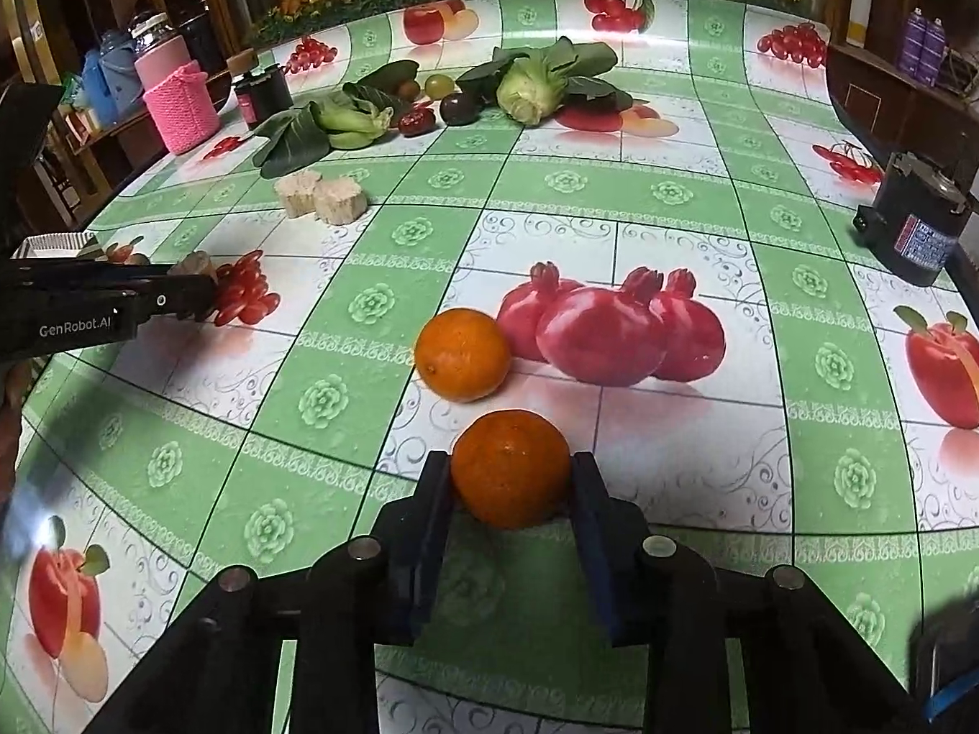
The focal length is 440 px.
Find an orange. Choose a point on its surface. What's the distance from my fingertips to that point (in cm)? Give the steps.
Where the fingertips would meet: at (511, 472), depth ≈ 12.9 cm
Orange: at (512, 467), depth ≈ 10.4 cm
Ahead = object depth - fingertip depth = 10.4 - 12.9 = -2.5 cm
Right of the fingertips ≈ 0.0 cm
Down from the fingertips ≈ -0.8 cm
Straight-line distance = √(ahead² + right² + down²) = √((-2.5)² + 0.0² + (-0.8)²) = 2.6 cm
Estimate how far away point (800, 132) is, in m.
0.276
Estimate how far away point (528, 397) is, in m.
0.148
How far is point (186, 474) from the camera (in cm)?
13.7
